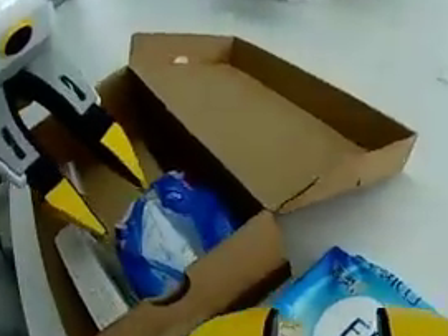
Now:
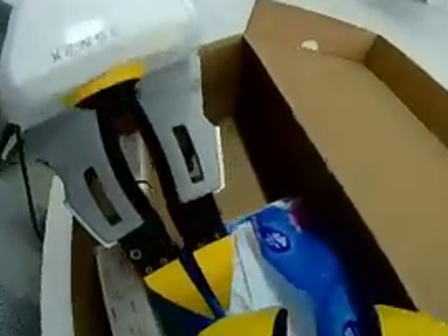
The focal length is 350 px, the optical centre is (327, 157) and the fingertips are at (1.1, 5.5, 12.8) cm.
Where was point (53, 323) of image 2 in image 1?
[37, 312]
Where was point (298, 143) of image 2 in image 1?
[180, 132]
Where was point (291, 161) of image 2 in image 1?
[178, 144]
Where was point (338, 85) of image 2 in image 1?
[207, 84]
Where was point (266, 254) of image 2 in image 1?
[167, 204]
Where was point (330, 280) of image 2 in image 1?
[211, 209]
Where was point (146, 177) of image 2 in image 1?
[82, 191]
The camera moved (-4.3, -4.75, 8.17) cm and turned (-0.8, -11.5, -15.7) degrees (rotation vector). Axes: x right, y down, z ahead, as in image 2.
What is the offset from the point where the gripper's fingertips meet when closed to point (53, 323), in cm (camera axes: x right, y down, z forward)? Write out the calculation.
Match in image 1: (37, 312)
Lens distortion: too large to triangulate
Depth by eye: about 19.5 cm
Right of the camera: about -22.4 cm
Down from the camera: about 13.6 cm
Offset = (right, down, depth) - fingertips = (-22.4, 13.6, 19.5) - (1.1, 5.5, 12.8) = (-23.5, 8.1, 6.7) cm
Between the fingers? no
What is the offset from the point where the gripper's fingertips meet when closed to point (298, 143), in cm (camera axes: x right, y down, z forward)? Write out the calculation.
Match in image 1: (180, 132)
Lens distortion: too large to triangulate
Depth by eye: about 22.6 cm
Right of the camera = (x - centre x) * depth / focal length = (298 - 327) * 22.6 / 350 = -1.9 cm
Down from the camera = (y - centre y) * depth / focal length = (143 - 157) * 22.6 / 350 = -0.9 cm
Offset = (right, down, depth) - fingertips = (-1.9, -0.9, 22.6) - (1.1, 5.5, 12.8) = (-3.0, -6.4, 9.8) cm
Between the fingers? no
